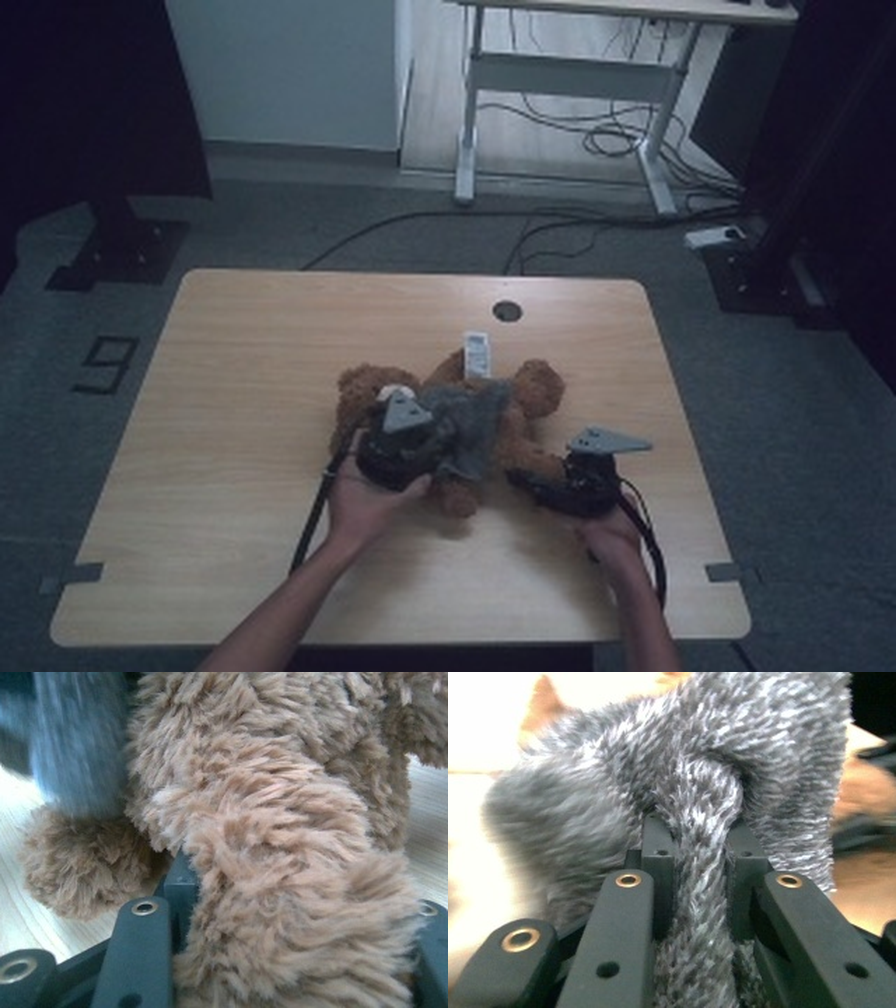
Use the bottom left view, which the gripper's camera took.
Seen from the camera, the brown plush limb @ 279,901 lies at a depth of 64 mm.
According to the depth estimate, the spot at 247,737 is 81 mm from the camera.
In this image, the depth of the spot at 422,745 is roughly 112 mm.
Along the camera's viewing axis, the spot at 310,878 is 64 mm out.
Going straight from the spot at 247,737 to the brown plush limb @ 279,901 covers 45 mm.
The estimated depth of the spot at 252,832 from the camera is 72 mm.
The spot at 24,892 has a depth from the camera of 206 mm.
